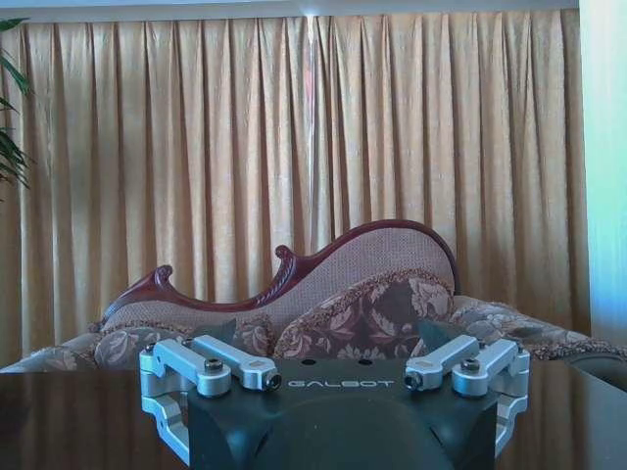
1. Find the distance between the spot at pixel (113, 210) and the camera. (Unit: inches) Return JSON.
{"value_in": 92.4}
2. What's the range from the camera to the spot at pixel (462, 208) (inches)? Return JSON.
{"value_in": 93.1}
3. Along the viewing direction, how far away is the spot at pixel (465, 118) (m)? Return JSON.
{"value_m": 2.363}
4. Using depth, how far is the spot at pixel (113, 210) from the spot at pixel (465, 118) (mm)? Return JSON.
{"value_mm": 2245}
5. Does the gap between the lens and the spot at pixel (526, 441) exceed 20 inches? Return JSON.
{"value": false}
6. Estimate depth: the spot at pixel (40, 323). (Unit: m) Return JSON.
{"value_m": 2.321}
